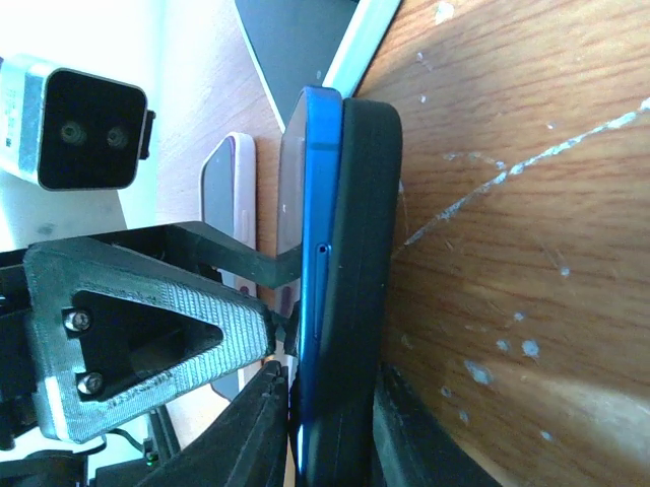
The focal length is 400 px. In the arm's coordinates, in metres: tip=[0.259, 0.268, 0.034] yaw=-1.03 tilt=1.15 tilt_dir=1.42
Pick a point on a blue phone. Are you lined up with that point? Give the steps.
Blue phone: at (310, 152)
Where the gripper would land if lowered straight down: (415, 366)
Error right in the image ≈ 0.023 m (measured in the arm's xy plane; from this camera angle, the point appears left of the landing spot)
Error up in the image ≈ 0.046 m
Image right, in the arm's axes = (cos(yaw), sin(yaw)) = (cos(-1.03), sin(-1.03)) = (0.515, -0.857)
Image up, in the arm's axes = (-sin(yaw), cos(yaw)) = (0.857, 0.515)
Move = error right × image right + error up × image up = 0.023 × (0.515, -0.857) + 0.046 × (0.857, 0.515) = (0.051, 0.004) m
Goal = tip + move = (0.259, 0.268) + (0.051, 0.004) = (0.310, 0.272) m
Distance to move = √(0.051² + 0.004²) = 0.051 m
Lined up (within 0.02 m)? 0.051 ≥ 0.02, so no
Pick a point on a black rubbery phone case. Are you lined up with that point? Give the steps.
Black rubbery phone case: at (371, 156)
Where the gripper would land if lowered straight down: (415, 366)
Error right in the image ≈ 0.028 m (measured in the arm's xy plane; from this camera angle, the point appears left of the landing spot)
Error up in the image ≈ 0.045 m
Image right, in the arm's axes = (cos(yaw), sin(yaw)) = (cos(-1.03), sin(-1.03)) = (0.515, -0.857)
Image up, in the arm's axes = (-sin(yaw), cos(yaw)) = (0.857, 0.515)
Move = error right × image right + error up × image up = 0.028 × (0.515, -0.857) + 0.045 × (0.857, 0.515) = (0.053, -0.001) m
Goal = tip + move = (0.259, 0.268) + (0.053, -0.001) = (0.312, 0.267) m
Distance to move = √(0.053² + (-0.001)²) = 0.053 m
Lined up (within 0.02 m)? 0.053 ≥ 0.02, so no
